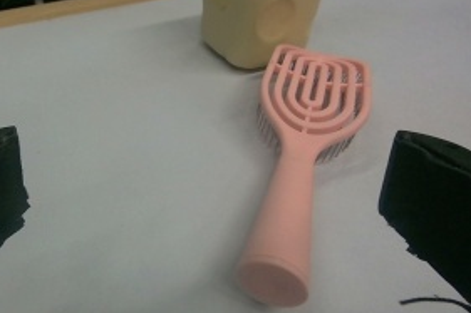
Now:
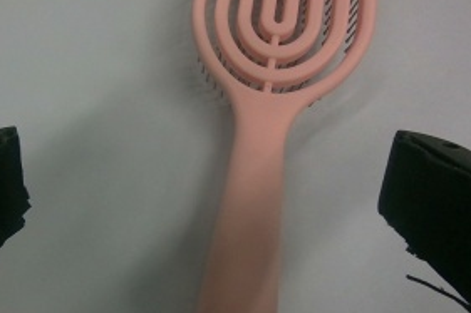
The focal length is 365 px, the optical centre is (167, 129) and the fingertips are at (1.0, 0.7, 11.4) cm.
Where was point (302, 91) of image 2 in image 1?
[326, 135]
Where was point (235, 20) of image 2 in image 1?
[285, 98]
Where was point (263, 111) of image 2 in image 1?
[301, 141]
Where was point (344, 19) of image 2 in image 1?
[351, 104]
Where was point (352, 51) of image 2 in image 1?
[358, 117]
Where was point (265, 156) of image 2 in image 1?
[301, 160]
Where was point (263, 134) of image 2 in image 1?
[301, 152]
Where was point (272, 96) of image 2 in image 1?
[307, 135]
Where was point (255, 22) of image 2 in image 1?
[298, 99]
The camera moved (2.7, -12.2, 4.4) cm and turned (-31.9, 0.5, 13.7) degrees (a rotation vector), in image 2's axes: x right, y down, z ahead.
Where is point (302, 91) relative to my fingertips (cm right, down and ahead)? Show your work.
In image 1: (326, 135)
Lens distortion: small
With the camera's turn undone = (326, 135) rotated by (31.9, -0.5, -13.7) degrees = (322, -137)
Parallax in y = -137 − 91 = -228 px
Pixels from centre = -137 − 129 = -266 px
Depth = (focal length × move down − pixels from centre × move ahead) ÷ parallax = (365 × (-12.2) − (-266) × 4.4) ÷ (-228) = (-4453 − (-1170.4)) ÷ (-228) = -3282.6 ÷ (-228) = 14.4 cm
Right of the camera = (x − centre x) × depth ÷ focal length = (302 − 167) × 14.4 ÷ 365 = 5.3 cm
Down from the camera = (y − centre y) × depth ÷ focal length = (91 − 129) × 14.4 ÷ 365 = -1.5 cm
From the fingertips = (right, down, depth) − fingertips = (5.3, -1.5, 14.4) − (1.0, 0.7, 11.4) = (4.3, -2.2, 3.0) cm
Would closing now pinch that exact spot? no
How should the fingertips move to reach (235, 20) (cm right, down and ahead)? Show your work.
In image 1: (285, 98)
Lens distortion: small
With the camera's turn undone = (285, 98) rotated by (31.9, -0.5, -13.7) degrees = (270, -180)
Parallax in y = -180 − 20 = -200 px
Pixels from centre = -180 − 129 = -309 px
Depth = (focal length × move down − pixels from centre × move ahead) ÷ parallax = (365 × (-12.2) − (-309) × 4.4) ÷ (-200) = (-4453 − (-1359.6)) ÷ (-200) = -3093.4 ÷ (-200) = 15.5 cm
Right of the camera = (x − centre x) × depth ÷ focal length = (235 − 167) × 15.5 ÷ 365 = 2.9 cm
Down from the camera = (y − centre y) × depth ÷ focal length = (20 − 129) × 15.5 ÷ 365 = -4.6 cm
From the fingertips = (right, down, depth) − fingertips = (2.9, -4.6, 15.5) − (1.0, 0.7, 11.4) = (1.9, -5.3, 4.1) cm
Would closing now pinch that exact spot? no
